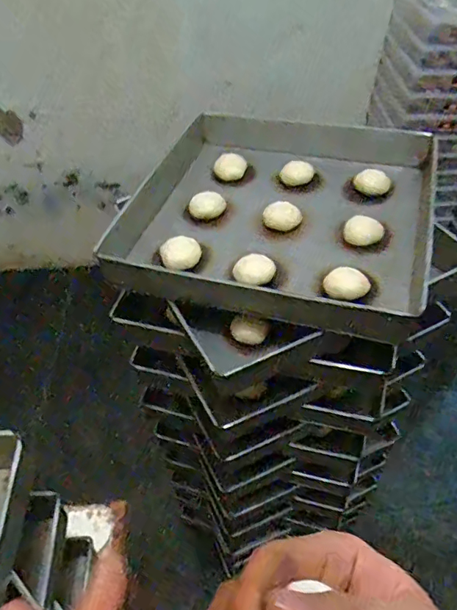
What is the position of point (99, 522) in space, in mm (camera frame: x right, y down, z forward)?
(-186, 314, 696)

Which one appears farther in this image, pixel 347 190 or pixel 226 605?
pixel 347 190

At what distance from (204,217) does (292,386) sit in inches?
11.58

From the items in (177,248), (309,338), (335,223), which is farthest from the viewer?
(335,223)

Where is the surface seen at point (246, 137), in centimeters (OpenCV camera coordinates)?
(3.5, -32.5, 93.6)

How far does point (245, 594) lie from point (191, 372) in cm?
57.6

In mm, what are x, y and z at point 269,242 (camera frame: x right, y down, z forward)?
(61, -94, 723)

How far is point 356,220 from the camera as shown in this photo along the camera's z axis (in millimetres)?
703

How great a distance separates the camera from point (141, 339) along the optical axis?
2.570 ft

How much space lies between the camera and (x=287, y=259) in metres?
0.697

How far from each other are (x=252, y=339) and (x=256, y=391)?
11.4 cm

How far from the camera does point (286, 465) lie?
867mm

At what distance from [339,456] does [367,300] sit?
1.077 ft

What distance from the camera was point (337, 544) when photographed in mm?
215

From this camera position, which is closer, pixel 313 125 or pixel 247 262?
pixel 247 262

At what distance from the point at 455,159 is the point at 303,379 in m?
0.346

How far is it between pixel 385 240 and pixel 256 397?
30.0cm

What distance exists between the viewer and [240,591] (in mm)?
177

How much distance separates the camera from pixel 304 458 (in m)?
0.850

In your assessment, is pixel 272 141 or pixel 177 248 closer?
pixel 177 248

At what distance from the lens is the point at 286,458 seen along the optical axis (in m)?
0.858

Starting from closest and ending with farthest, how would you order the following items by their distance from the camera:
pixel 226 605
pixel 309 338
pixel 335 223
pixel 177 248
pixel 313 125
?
pixel 226 605, pixel 309 338, pixel 177 248, pixel 335 223, pixel 313 125

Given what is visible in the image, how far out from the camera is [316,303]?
0.569 meters
